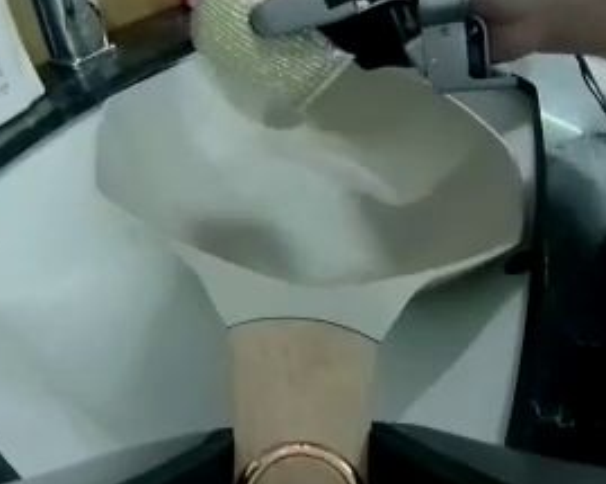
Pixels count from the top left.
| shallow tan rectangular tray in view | no |
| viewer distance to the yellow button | not in this picture |
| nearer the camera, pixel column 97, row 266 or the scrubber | pixel column 97, row 266 |
